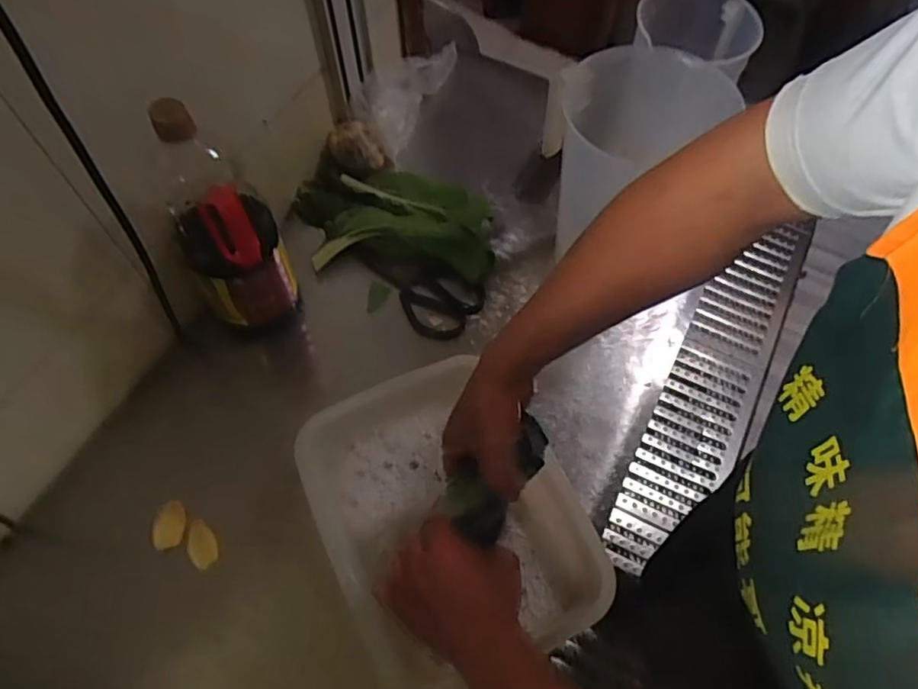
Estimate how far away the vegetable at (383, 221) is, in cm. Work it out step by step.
Endpoints: (294, 209), (493, 228)
True span ≈ 28.4 cm
Apparent span = √((493 − 294)² + (228 − 209)²) = 200 px
Focal length ≈ 590 px
Distance from the camera = focal length × true span / apparent span = 590 × 28.4 / 200 = 83.8 cm
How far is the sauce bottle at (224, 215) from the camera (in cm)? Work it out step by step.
Endpoints: (159, 97), (275, 329)
True span ≈ 28.8 cm
Apparent span = √((275 − 159)² + (329 − 97)²) = 259 px
Distance from the camera = focal length × true span / apparent span = 590 × 28.8 / 259 = 65.6 cm
